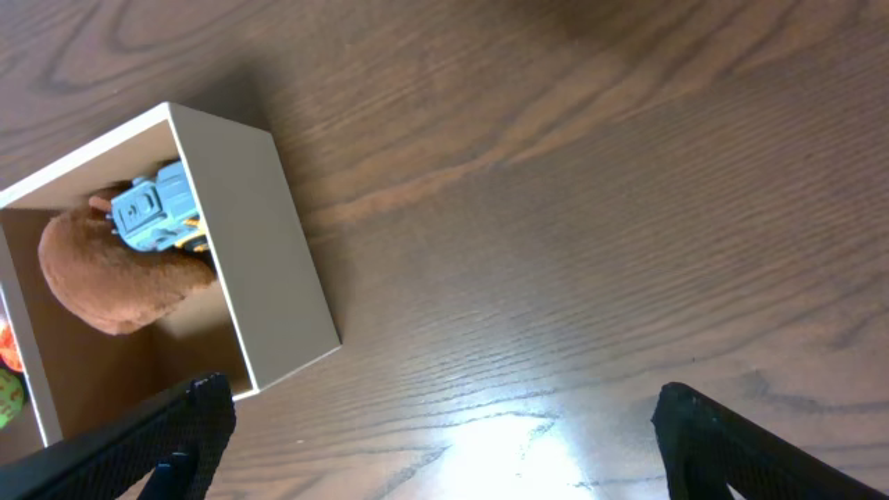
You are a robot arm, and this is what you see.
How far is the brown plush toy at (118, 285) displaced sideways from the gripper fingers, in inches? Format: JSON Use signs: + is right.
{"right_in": -9.3}
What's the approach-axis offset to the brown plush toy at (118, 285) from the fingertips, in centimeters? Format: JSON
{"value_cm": 21.1}
